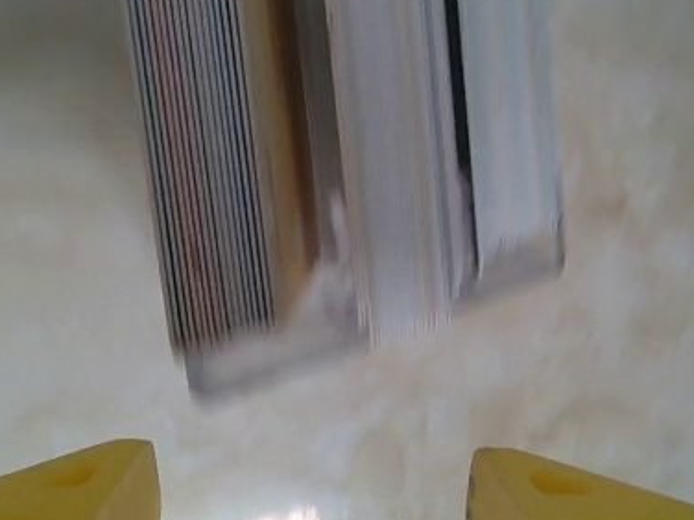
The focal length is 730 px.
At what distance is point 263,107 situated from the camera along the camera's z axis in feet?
0.34

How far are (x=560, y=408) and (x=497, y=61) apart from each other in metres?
0.14

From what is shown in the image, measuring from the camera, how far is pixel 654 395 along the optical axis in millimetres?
272

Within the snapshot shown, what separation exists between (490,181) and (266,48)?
0.06 metres

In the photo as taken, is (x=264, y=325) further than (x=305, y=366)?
No

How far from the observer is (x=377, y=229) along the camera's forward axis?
0.13 metres

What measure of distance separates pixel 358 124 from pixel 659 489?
0.731 ft

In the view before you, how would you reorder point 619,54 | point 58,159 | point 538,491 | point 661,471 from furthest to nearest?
point 661,471 > point 619,54 > point 58,159 > point 538,491

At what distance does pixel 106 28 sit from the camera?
16.2 cm

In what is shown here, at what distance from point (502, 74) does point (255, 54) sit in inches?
2.52

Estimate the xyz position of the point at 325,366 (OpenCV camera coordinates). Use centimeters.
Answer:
(-0.6, 2.9, 20.4)

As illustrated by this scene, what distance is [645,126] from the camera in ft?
0.83

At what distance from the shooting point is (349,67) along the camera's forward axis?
121mm

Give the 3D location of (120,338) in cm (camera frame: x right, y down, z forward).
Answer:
(-5.5, 1.9, 17.5)

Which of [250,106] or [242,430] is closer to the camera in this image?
[250,106]

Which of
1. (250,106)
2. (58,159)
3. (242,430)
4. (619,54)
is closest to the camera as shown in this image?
(250,106)

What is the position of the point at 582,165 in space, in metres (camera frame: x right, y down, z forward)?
(0.077, -0.031, 0.240)

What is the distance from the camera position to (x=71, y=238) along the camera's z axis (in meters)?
0.17

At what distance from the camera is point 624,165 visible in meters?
0.25

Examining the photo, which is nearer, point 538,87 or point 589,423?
point 538,87

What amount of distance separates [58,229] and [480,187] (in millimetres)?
95

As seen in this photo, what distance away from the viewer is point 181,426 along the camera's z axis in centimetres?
18.6

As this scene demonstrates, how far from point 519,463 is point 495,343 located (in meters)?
0.15
